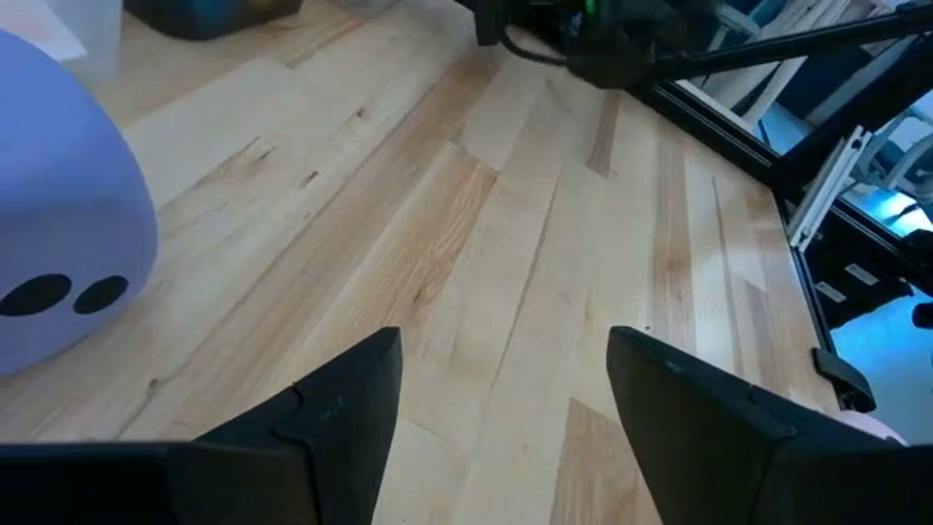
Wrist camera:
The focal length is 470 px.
Relative to my fingers, the purple die is on my left.
From the lens, the purple die is about 133 mm away.
